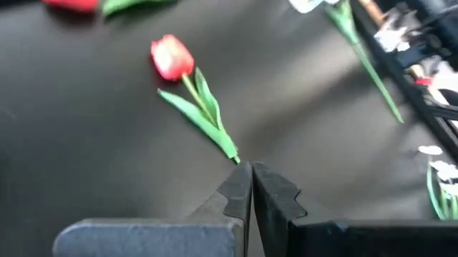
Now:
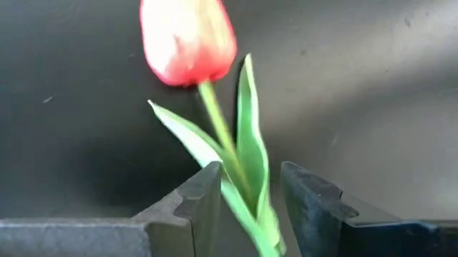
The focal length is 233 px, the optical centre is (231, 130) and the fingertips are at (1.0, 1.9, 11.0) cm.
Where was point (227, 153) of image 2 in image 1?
[199, 105]
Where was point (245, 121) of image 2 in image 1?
[202, 92]
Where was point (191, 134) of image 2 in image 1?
[182, 98]
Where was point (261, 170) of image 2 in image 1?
[214, 108]
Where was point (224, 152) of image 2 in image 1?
[198, 106]
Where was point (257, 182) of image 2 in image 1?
[214, 113]
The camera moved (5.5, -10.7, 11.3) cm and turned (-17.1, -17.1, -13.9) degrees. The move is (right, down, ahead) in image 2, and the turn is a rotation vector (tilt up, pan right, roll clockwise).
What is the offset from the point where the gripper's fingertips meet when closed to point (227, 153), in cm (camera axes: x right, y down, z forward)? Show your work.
Match in image 1: (199, 105)
Lens distortion: small
With the camera's turn undone = (199, 105) rotated by (17.1, 17.1, 13.9) degrees = (286, 31)
Shift in y = 31 - 153 = -122 px
Pixels from centre = 31 - 130 = -99 px
Depth = (focal length * move down - pixels from centre * move ahead) / shift = (233 * (-10.7) - (-99) * 11.3) / (-122) = (-2493.1 - (-1118.7)) / (-122) = -1374.4 / (-122) = 11.3 cm
Right of the camera = (x - centre x) * depth / focal length = (227 - 231) * 11.3 / 233 = -0.2 cm
Down from the camera = (y - centre y) * depth / focal length = (153 - 130) * 11.3 / 233 = 1.1 cm
Offset = (right, down, depth) - fingertips = (-0.2, 1.1, 11.3) - (1.0, 1.9, 11.0) = (-1.2, -0.8, 0.3) cm
Would closing now pinch that exact spot? yes
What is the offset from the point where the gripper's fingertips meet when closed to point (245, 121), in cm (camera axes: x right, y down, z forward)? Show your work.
Match in image 1: (202, 92)
Lens distortion: small
With the camera's turn undone = (202, 92) rotated by (17.1, 17.1, 13.9) degrees = (293, 16)
Shift in y = 16 - 121 = -105 px
Pixels from centre = 16 - 130 = -114 px
Depth = (focal length * move down - pixels from centre * move ahead) / shift = (233 * (-10.7) - (-114) * 11.3) / (-105) = (-2493.1 - (-1288.2)) / (-105) = -1204.9 / (-105) = 11.5 cm
Right of the camera = (x - centre x) * depth / focal length = (245 - 231) * 11.5 / 233 = 0.7 cm
Down from the camera = (y - centre y) * depth / focal length = (121 - 130) * 11.5 / 233 = -0.4 cm
Offset = (right, down, depth) - fingertips = (0.7, -0.4, 11.5) - (1.0, 1.9, 11.0) = (-0.3, -2.3, 0.5) cm
Would closing now pinch that exact spot? no
